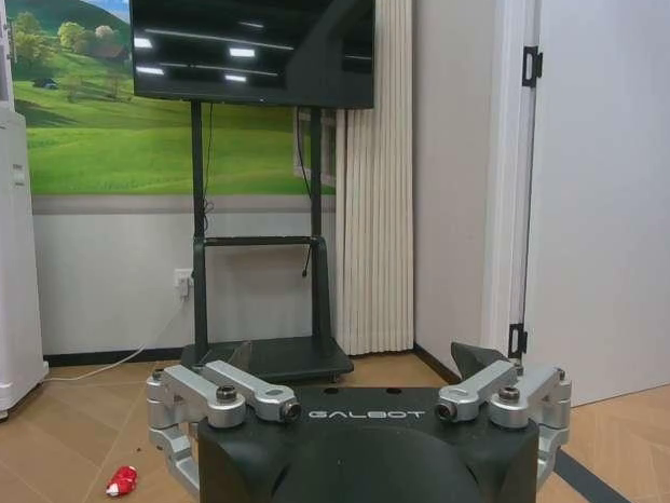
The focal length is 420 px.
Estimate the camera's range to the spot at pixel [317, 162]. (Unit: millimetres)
I'd estimate 1896 millimetres.
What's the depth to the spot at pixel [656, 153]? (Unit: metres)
Depth: 1.560 metres.
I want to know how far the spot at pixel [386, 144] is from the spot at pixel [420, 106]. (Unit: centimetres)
About 23.0 centimetres, straight-line.
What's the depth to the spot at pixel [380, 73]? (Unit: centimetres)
Around 188.1 centimetres.
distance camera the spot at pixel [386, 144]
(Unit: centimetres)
The camera is 192.7 centimetres from the spot at pixel [386, 144].
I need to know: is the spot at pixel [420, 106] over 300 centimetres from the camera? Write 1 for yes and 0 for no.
0
